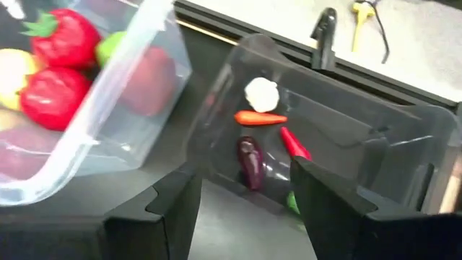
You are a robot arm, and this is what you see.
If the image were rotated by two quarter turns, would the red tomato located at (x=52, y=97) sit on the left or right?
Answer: right
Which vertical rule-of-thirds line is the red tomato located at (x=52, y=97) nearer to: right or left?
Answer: left
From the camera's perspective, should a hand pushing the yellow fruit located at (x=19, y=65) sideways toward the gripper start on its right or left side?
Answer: left
